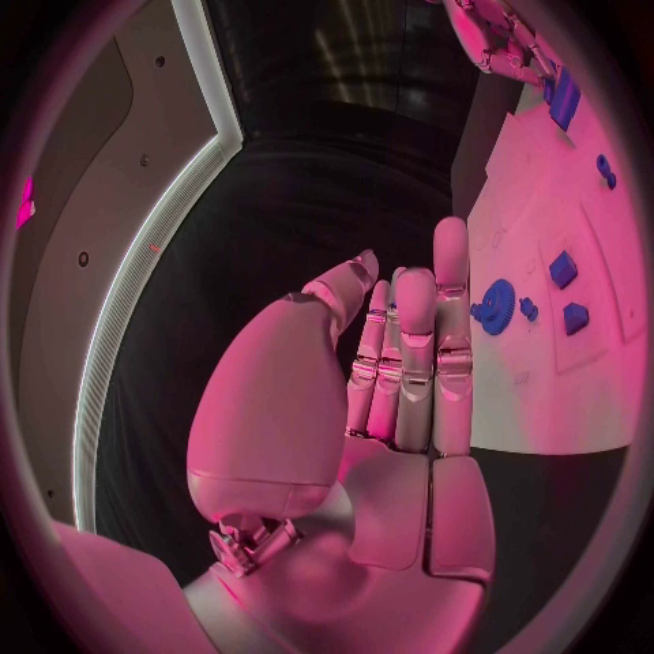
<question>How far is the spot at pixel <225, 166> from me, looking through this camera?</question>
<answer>around 1277 millimeters</answer>
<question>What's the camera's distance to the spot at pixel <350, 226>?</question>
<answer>around 799 millimeters</answer>
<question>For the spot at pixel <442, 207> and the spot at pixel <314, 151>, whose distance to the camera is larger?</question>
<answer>the spot at pixel <314, 151></answer>
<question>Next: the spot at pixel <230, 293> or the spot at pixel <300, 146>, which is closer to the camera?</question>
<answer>the spot at pixel <230, 293></answer>
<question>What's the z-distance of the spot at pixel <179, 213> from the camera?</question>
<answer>around 1064 millimeters</answer>
